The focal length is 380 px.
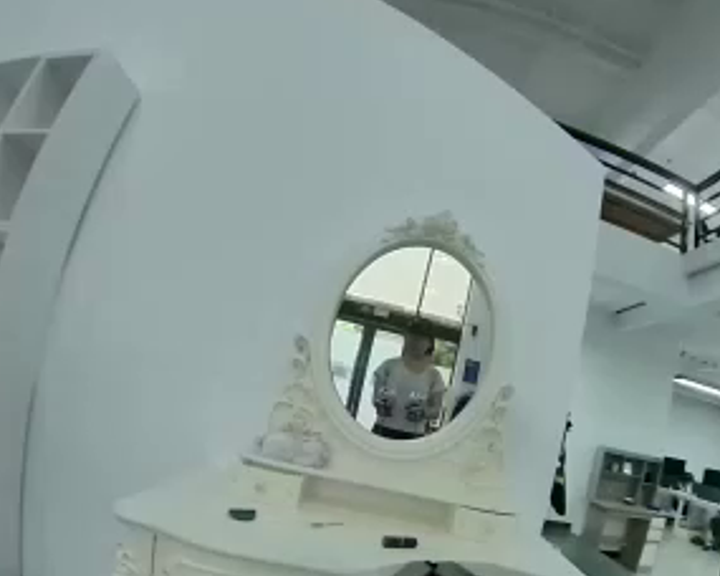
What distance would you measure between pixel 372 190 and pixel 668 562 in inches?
199.55

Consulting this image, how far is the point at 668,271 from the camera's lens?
2.641 meters

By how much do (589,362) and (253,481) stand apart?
3974 millimetres

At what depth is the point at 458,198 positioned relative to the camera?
46.11 inches

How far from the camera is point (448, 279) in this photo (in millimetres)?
1099

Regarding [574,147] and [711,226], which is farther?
[711,226]

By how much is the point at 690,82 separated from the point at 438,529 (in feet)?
16.105

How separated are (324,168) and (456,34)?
12.630 ft

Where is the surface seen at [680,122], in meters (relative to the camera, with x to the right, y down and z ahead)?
(3.359, -2.042, 3.320)

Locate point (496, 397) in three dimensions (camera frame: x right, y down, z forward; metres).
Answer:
(0.374, 0.296, 0.974)

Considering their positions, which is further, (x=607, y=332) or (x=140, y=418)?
(x=607, y=332)

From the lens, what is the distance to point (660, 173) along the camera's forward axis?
2923 millimetres

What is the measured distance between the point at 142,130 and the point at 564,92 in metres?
4.406

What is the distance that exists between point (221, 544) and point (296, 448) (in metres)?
0.341

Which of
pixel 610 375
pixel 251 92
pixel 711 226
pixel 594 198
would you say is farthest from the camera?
pixel 610 375

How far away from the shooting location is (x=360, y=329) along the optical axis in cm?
107.0

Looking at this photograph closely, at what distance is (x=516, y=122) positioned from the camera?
4.096 feet

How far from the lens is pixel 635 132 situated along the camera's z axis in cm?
382.7

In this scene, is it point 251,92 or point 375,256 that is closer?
point 375,256

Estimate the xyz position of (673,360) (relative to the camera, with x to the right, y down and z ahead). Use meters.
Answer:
(3.707, 0.694, 3.582)

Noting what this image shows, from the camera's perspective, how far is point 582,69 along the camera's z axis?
3.732m

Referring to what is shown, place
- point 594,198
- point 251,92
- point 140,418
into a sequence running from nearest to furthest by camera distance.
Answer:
point 140,418
point 594,198
point 251,92

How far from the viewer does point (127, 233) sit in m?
1.200
